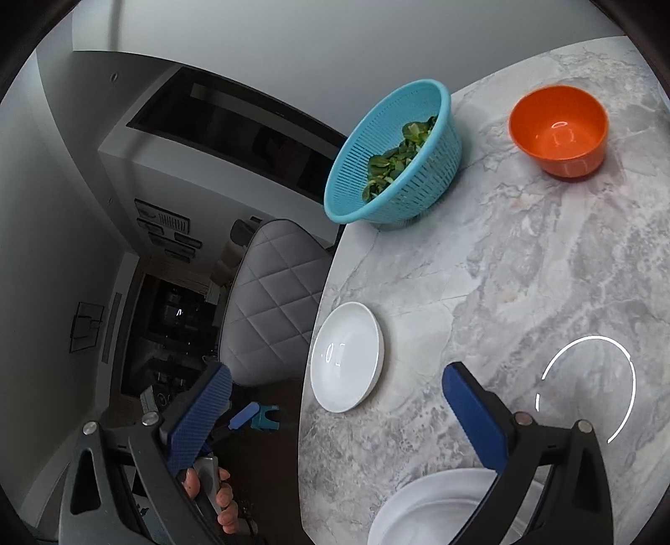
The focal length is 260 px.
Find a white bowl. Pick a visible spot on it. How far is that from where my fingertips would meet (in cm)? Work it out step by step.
Where the fingertips would meet: pixel (338, 360), depth ≈ 12.9 cm
White bowl: pixel (347, 354), depth ≈ 35.7 cm
Forward = object depth - fingertip depth = 35.7 - 12.9 = 22.8 cm
Right of the fingertips ≈ 1.5 cm
Down from the fingertips ≈ 5.7 cm
Distance = sqrt(forward^2 + right^2 + down^2) = sqrt(22.8^2 + 1.5^2 + 5.7^2) = 23.5 cm
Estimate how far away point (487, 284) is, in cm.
21.1
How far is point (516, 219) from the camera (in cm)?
19.8
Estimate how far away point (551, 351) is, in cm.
14.0
